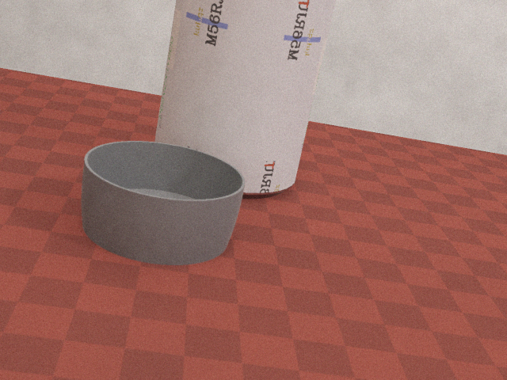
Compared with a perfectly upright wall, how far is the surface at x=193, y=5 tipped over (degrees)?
0

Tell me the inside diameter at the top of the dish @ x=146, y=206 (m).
0.061

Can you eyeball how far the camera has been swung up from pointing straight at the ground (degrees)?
70

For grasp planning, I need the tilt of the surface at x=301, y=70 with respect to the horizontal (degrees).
90

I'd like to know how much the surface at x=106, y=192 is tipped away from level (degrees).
89

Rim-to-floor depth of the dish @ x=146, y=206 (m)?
0.021

